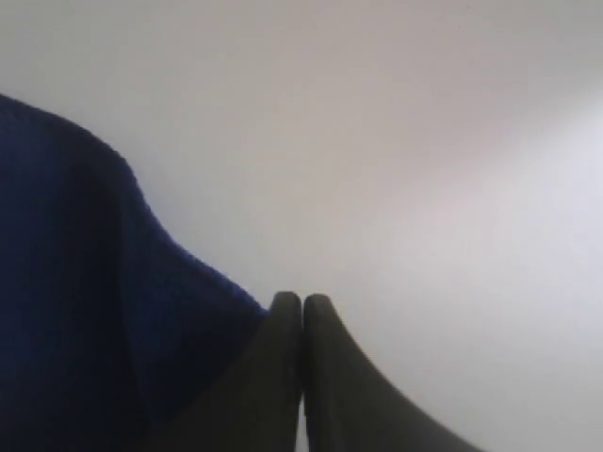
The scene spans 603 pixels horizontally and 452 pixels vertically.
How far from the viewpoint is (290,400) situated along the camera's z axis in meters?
0.077

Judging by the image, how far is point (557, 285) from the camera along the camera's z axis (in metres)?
0.199

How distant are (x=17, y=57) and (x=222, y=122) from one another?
67 millimetres

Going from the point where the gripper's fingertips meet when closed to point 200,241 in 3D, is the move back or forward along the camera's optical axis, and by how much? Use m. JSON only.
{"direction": "forward", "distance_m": 0.032}

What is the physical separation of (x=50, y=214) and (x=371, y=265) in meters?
0.107

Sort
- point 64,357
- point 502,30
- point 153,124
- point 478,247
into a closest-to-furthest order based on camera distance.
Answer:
point 64,357 < point 153,124 < point 478,247 < point 502,30

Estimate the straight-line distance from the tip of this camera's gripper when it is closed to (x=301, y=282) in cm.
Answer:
4.0

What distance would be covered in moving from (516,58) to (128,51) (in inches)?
7.21

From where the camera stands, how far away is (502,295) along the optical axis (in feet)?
0.616

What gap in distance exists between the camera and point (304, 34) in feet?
0.633

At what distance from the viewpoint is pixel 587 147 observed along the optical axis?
0.233m

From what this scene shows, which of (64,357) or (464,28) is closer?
(64,357)

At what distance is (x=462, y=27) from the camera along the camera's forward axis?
227mm

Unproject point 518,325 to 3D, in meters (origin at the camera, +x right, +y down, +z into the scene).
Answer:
(0.087, 0.048, 0.186)

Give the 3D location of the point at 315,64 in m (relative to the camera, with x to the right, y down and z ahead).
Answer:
(0.006, -0.058, 0.190)

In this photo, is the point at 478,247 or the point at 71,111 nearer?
the point at 71,111

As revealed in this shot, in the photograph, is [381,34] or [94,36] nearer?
[94,36]

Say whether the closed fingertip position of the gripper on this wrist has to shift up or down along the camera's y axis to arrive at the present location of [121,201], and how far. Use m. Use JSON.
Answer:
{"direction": "up", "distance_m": 0.033}

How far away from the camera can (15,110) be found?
0.141m

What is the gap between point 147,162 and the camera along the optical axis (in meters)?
0.154

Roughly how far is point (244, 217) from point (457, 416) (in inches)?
4.04

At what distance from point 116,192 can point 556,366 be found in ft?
0.582

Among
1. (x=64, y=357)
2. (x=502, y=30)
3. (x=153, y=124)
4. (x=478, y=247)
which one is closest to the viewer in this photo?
(x=64, y=357)

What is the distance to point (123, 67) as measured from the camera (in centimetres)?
16.1

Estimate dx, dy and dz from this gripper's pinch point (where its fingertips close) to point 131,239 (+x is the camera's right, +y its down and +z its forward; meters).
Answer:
(-0.049, -0.022, 0.016)

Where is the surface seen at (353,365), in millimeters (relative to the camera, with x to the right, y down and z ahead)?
(9, 28, 83)

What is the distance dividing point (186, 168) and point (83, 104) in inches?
1.50
